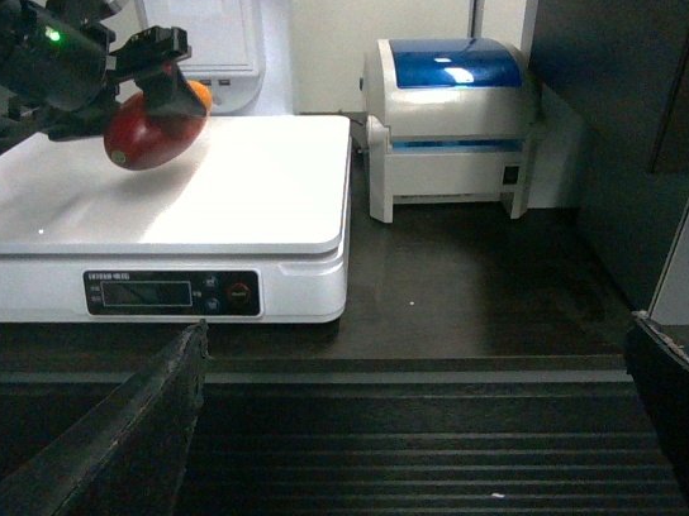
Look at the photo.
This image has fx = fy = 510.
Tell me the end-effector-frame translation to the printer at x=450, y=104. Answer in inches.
right 2.7, then down 3.1, then forward 16.4
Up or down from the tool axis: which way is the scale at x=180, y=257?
down
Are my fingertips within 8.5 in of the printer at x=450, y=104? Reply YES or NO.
NO
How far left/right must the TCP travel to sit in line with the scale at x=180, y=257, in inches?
left 5.7
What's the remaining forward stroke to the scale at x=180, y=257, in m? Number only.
0.230
